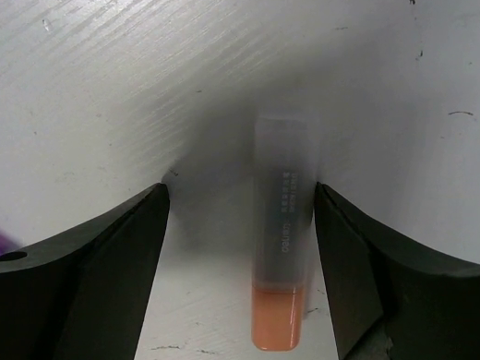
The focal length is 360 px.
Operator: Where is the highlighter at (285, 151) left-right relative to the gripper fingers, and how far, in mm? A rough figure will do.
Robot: Right by 17mm
